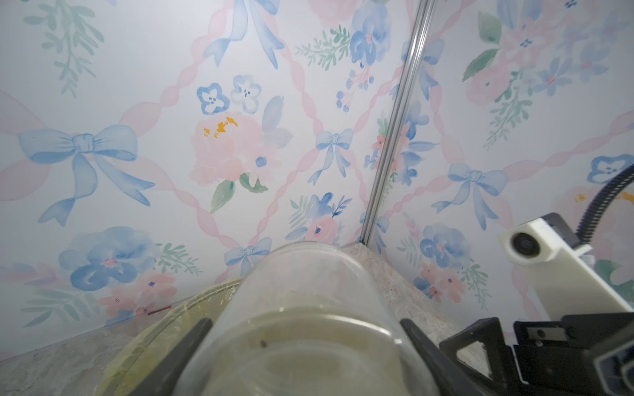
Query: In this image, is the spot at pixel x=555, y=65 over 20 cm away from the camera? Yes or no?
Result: yes
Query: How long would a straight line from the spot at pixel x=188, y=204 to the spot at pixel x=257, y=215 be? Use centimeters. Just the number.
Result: 17.9
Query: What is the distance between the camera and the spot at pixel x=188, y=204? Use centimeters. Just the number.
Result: 51.3
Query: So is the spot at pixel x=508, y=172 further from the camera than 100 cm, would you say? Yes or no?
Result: no
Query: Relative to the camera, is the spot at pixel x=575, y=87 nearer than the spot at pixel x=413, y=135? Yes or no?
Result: yes
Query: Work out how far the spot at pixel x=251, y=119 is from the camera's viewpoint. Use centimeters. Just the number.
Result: 52.0
